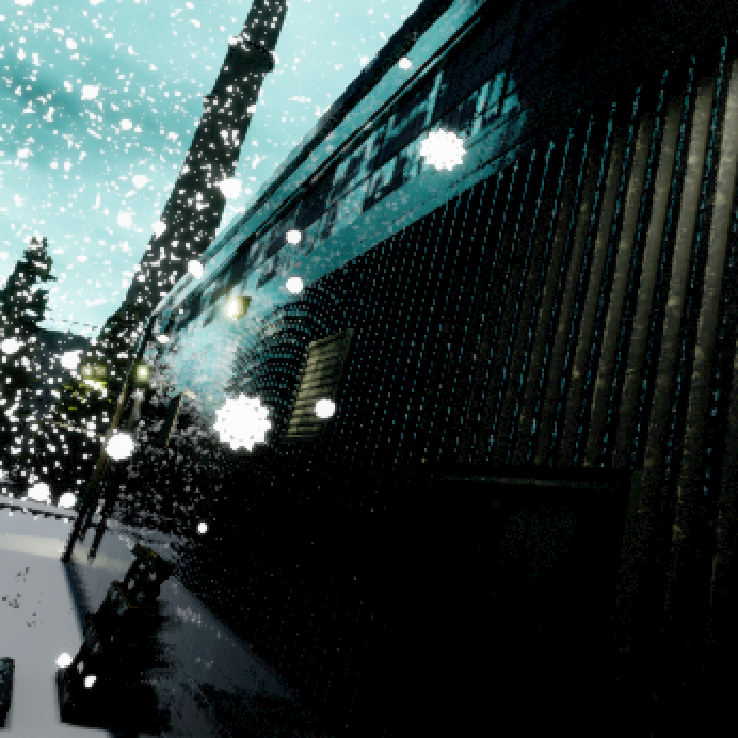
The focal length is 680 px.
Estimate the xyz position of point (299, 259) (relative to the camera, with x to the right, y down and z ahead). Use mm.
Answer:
(-894, -1476, 8892)

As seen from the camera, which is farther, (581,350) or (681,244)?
(581,350)

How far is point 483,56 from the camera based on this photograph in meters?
5.65

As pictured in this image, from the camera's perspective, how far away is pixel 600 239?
10.6 feet

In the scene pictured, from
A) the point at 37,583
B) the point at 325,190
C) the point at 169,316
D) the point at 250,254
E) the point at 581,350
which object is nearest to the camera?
the point at 581,350

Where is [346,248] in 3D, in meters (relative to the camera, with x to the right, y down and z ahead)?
(-0.21, -1.23, 6.76)

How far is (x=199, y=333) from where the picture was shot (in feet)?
43.4

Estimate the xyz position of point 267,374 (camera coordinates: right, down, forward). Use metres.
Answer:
(-1.14, 0.02, 7.83)

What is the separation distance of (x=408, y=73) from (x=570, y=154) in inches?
147

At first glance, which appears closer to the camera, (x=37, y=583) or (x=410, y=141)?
(x=410, y=141)

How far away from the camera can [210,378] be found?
10.8 m

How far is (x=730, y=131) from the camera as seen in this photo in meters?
2.71

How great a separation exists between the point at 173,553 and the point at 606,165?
751 cm

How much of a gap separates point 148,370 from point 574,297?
1665 centimetres

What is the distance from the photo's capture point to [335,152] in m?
8.56

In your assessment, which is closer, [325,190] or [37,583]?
[325,190]

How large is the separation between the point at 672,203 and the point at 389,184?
4.15 metres

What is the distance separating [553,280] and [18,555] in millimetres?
19900

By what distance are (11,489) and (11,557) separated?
97.2 ft

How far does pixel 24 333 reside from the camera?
56260mm

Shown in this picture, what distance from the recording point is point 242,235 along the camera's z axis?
1268 cm

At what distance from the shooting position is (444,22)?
6374mm

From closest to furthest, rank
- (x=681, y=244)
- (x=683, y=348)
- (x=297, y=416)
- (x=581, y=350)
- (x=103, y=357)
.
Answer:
1. (x=683, y=348)
2. (x=681, y=244)
3. (x=581, y=350)
4. (x=297, y=416)
5. (x=103, y=357)
